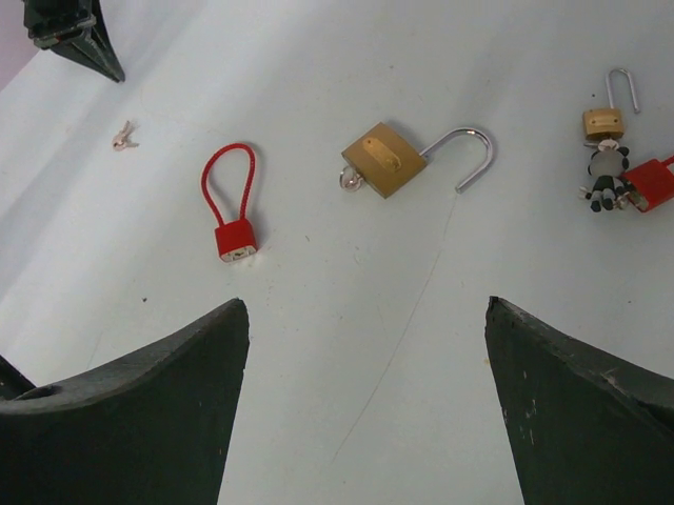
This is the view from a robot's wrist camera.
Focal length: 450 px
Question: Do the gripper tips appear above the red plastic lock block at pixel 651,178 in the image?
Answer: No.

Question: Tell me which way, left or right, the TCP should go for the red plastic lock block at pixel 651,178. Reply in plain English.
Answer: Relative to the gripper, the red plastic lock block at pixel 651,178 is on the right.

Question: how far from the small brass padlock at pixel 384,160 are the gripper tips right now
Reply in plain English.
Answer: The distance separating the small brass padlock at pixel 384,160 from the fingertips is 28.6 centimetres.

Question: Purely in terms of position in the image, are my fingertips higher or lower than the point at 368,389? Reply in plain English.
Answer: In the image, the fingertips appear higher than the point at 368,389.

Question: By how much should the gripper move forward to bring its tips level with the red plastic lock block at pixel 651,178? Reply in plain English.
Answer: The forward distance from the fingertips along the approach axis to the red plastic lock block at pixel 651,178 is 18.8 centimetres.

